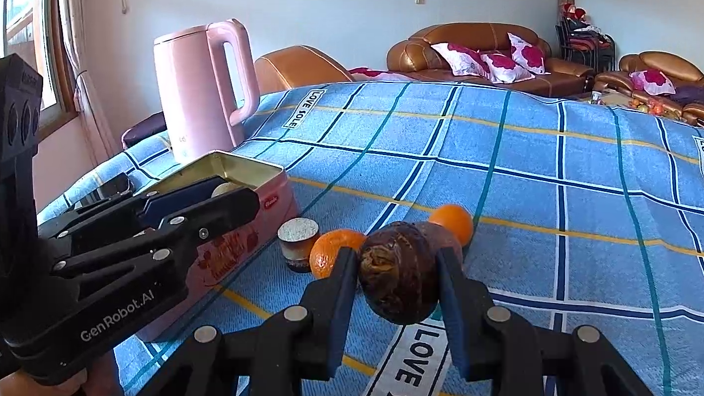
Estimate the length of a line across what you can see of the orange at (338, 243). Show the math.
Physical size ≈ 3.9 cm
Edge pixels: (310, 268), (354, 230)
Size in the image = √((354 − 310)² + (268 − 230)²) = 58 px
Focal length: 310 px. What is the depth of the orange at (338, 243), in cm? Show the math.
Depth = focal length × physical size ÷ size in the image = 310 × 3.9 ÷ 58 = 20.8 cm
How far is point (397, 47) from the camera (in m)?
2.456
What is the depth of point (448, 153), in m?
0.341
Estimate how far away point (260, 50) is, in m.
2.023
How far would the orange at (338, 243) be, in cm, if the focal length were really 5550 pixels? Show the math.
Depth = focal length × physical size ÷ size in the image = 5550 × 3.9 ÷ 58 = 373.2 cm
